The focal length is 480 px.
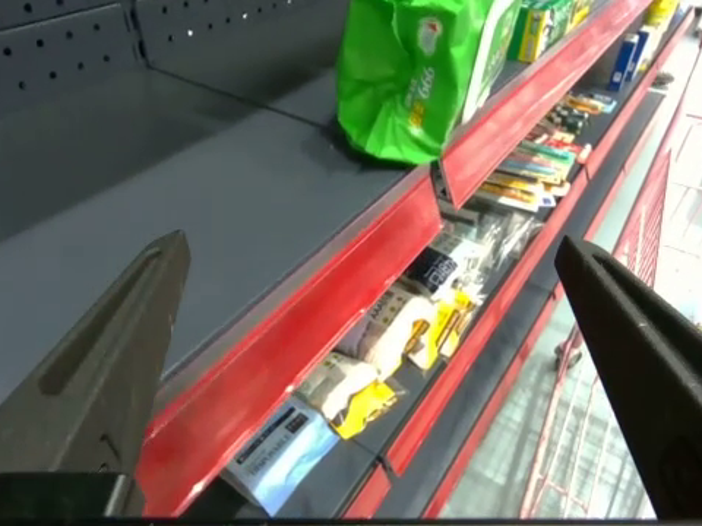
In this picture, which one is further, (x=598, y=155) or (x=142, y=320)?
(x=598, y=155)

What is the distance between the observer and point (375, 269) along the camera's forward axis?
0.283m

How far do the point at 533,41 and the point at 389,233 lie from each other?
28.0cm

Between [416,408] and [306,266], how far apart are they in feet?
1.557

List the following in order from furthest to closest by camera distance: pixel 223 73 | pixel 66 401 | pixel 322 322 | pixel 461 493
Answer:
pixel 461 493, pixel 223 73, pixel 322 322, pixel 66 401

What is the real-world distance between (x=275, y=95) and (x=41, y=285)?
239 millimetres

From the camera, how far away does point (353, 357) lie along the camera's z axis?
68.7 cm

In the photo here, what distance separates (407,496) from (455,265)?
0.493 meters

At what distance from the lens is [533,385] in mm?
1286

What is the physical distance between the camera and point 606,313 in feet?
0.363

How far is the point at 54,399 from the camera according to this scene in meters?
0.079

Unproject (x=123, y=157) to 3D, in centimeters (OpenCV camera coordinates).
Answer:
(-15.7, -7.3, 33.4)

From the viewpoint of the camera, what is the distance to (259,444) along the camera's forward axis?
57.0 centimetres

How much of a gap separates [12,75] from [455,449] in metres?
0.973

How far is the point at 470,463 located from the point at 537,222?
576 mm

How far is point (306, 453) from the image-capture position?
1.909ft

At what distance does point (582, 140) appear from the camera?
1.214 meters

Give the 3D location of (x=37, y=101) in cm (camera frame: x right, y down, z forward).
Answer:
(-27.1, -13.9, 41.6)

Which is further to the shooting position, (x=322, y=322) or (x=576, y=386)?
(x=576, y=386)

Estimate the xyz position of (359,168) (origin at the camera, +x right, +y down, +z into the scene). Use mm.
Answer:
(5, -61, 318)

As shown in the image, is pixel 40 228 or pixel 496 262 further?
pixel 496 262

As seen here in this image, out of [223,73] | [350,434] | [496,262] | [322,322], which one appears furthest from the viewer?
[496,262]

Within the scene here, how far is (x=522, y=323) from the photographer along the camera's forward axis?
1.292 meters
